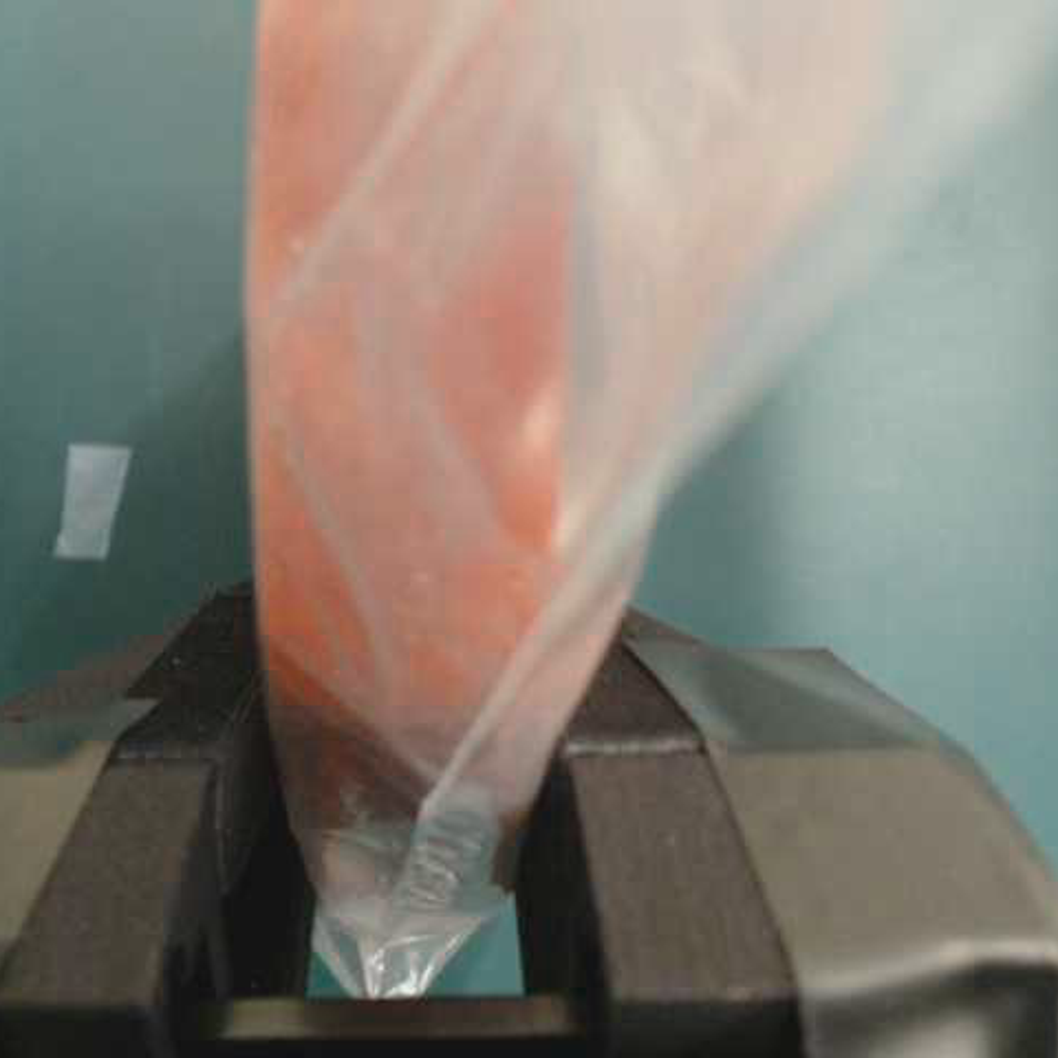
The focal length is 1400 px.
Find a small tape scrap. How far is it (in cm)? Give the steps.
Location: (91, 499)
Endpoints: (85, 557), (100, 444)
Size in the image = √((100 - 85)² + (557 - 444)²) = 114 px
Real size ≈ 1.3 cm
Depth = focal length · real size / size in the image = 1400 · 1.3 / 114 = 16.0 cm
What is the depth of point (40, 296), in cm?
16.6
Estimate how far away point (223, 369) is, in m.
0.161
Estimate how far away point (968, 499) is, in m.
0.167
